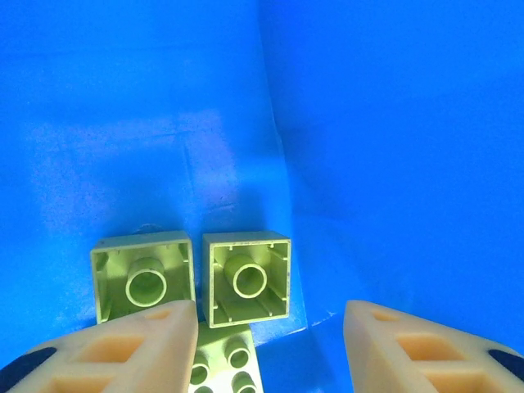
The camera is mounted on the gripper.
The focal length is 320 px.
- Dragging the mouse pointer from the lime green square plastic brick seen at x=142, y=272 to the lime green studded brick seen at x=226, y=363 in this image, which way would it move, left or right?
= right
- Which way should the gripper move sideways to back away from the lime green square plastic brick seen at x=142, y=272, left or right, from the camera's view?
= right
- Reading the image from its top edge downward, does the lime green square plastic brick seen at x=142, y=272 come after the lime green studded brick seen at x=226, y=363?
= no
